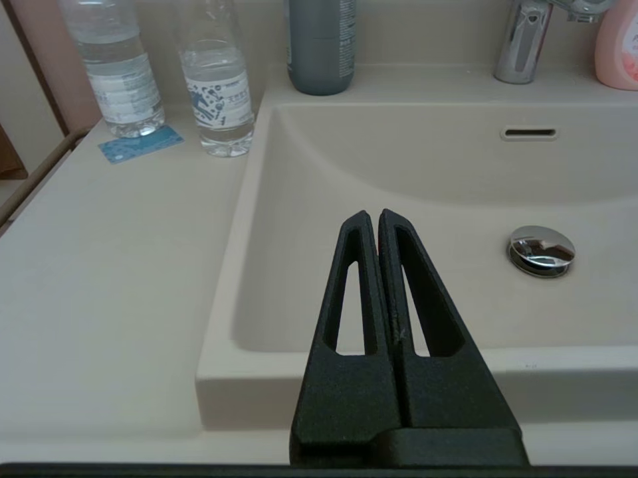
Distance from camera: which is greater, the surface at (x=40, y=59) or the surface at (x=10, y=299)?
The surface at (x=40, y=59).

Distance from camera: which is greater, the surface at (x=553, y=22) or the surface at (x=238, y=241)?
The surface at (x=553, y=22).

depth of the surface at (x=210, y=424)
246 mm.

Need depth of the surface at (x=11, y=441) from the camera.
256 mm.

How far away from the viewer does the surface at (x=186, y=414) sit?
264 mm.

how far apart the surface at (x=40, y=59) and the surface at (x=11, y=441)
484 mm.

Please compute the straight-line distance between the surface at (x=553, y=22) and the surface at (x=186, y=414).
565 mm.

